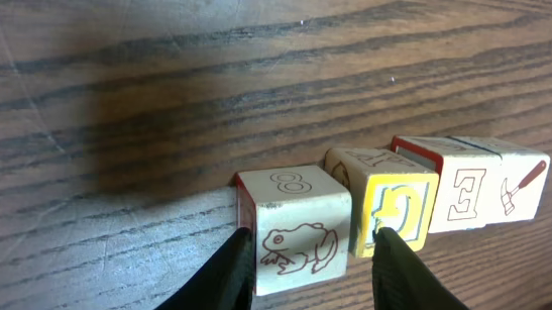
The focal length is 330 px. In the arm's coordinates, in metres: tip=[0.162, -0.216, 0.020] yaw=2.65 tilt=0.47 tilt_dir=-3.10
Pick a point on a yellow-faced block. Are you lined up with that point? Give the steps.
Yellow-faced block: pixel (391, 184)
Where the gripper would land: (304, 243)
Offset right in the picture ~ 0.030 m
Offset up in the picture ~ 0.014 m
Picture right, in the arm's axes = (cos(yaw), sin(yaw)) = (cos(2.65), sin(2.65)) = (-0.882, 0.472)
Picture up, in the arm's axes = (-sin(yaw), cos(yaw)) = (-0.472, -0.882)
Move = offset right * picture right + offset up * picture up = 0.030 * (-0.882, 0.472) + 0.014 * (-0.472, -0.882) = (-0.033, 0.002) m
Goal = tip + move = (0.162, -0.216) + (-0.033, 0.002) = (0.129, -0.214) m
Distance to move = sqrt((-0.033)**2 + 0.002**2) = 0.033 m
Lined up (within 0.02 m)? 0.033 >= 0.02, so no
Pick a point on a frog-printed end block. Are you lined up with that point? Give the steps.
Frog-printed end block: pixel (301, 201)
Where the gripper would land: (304, 243)
Offset right in the picture ~ 0.000 m
Offset up in the picture ~ 0.013 m
Picture right, in the arm's axes = (cos(yaw), sin(yaw)) = (cos(2.65), sin(2.65)) = (-0.882, 0.472)
Picture up, in the arm's axes = (-sin(yaw), cos(yaw)) = (-0.472, -0.882)
Move = offset right * picture right + offset up * picture up = 0.000 * (-0.882, 0.472) + 0.013 * (-0.472, -0.882) = (-0.006, -0.011) m
Goal = tip + move = (0.162, -0.216) + (-0.006, -0.011) = (0.156, -0.227) m
Distance to move = sqrt((-0.006)**2 + (-0.011)**2) = 0.013 m
Lined up (within 0.02 m)? 0.013 < 0.02, so yes
